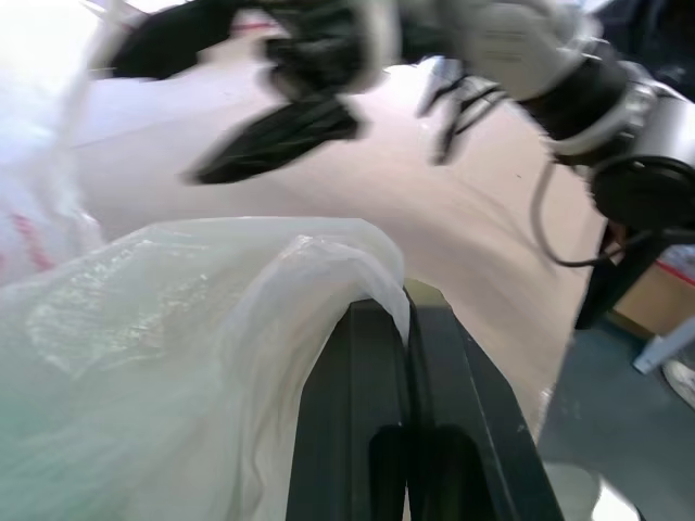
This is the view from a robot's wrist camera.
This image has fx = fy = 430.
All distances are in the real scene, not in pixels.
What distance separates the point at column 533, row 45 from the point at column 349, row 40?
Answer:
4.3 inches.
How far does the point at column 336, row 126 lie from the point of view of this shot?
Answer:
7.5 inches.
Measure how far the point at column 554, row 331 and the point at column 643, row 188 are from each other.
Answer:
4.5 inches.
Tell me the distance from the viewpoint to the point at column 492, row 219.
Answer:
16.1 inches.
Could you estimate how far the point at column 459, row 238 is from the camera?
Answer:
14.7 inches.
Give me the range from the camera to the point at column 533, row 45.
Answer:
9.0 inches.
